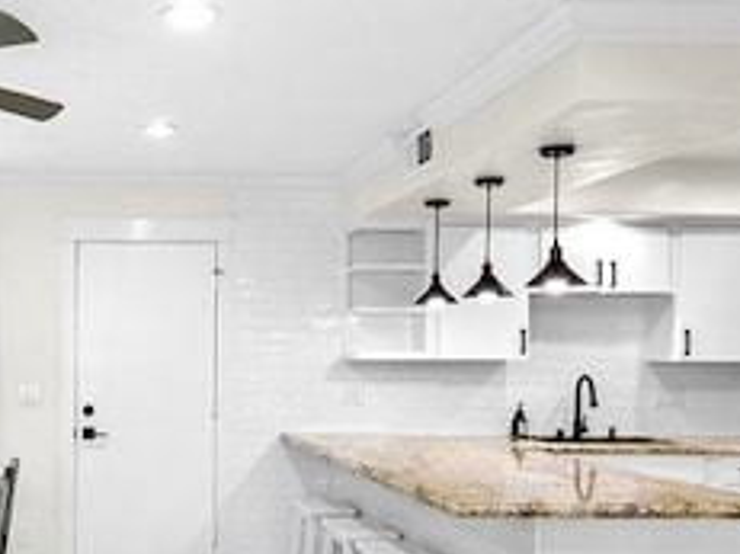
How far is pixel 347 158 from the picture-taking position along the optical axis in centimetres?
564

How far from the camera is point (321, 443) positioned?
5399mm

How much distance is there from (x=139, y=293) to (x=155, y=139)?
3.82 feet

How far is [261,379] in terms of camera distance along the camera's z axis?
603 cm

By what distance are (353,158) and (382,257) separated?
0.76 m

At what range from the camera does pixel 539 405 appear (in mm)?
6384

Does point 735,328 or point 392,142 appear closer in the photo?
point 392,142

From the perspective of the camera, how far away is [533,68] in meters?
3.80

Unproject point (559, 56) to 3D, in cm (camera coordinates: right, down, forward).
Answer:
(55, -67, 362)

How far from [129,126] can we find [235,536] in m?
2.48

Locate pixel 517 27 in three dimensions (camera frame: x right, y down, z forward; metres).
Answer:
(0.42, -0.77, 3.61)

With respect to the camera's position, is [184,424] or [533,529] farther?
[184,424]

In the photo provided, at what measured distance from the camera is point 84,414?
5725 millimetres

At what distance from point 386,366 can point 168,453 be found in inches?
53.3

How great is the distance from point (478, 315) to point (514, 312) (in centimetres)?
19

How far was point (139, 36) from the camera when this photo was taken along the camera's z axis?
348cm

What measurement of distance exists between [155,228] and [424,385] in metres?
1.79

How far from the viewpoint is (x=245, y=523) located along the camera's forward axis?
233 inches

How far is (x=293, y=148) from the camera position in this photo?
535cm

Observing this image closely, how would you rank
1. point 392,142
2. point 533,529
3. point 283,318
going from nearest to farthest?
1. point 533,529
2. point 392,142
3. point 283,318

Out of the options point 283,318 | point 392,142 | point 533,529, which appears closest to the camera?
point 533,529

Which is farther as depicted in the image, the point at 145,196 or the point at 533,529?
the point at 145,196

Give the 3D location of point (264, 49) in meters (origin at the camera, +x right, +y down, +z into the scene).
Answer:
(-0.38, -0.77, 3.70)
